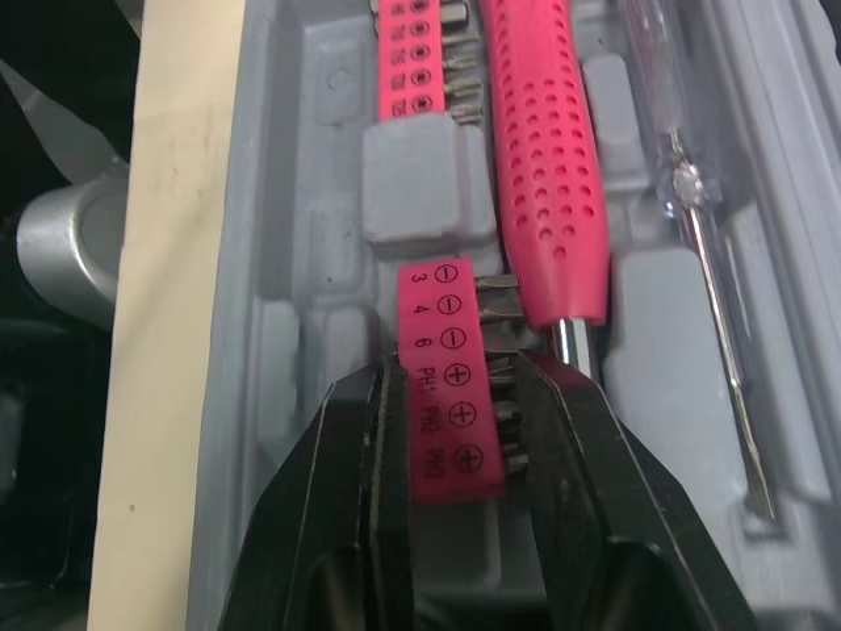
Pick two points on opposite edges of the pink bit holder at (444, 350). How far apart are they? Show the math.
Real span ≈ 4.8 cm
Edges: (435, 261), (461, 501)
Span in the image = sqrt((461 - 435)^2 + (501 - 261)^2) = 241 px
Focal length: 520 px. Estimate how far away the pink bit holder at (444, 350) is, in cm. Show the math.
Distance from the camera = focal length * real span / span in the image = 520 * 4.8 / 241 = 10.4 cm
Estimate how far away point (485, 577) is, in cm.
9.4
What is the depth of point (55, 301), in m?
0.265
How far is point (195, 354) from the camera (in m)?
0.136
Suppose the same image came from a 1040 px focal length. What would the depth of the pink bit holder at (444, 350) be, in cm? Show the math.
Distance from the camera = focal length * real span / span in the image = 1040 * 4.8 / 241 = 20.7 cm
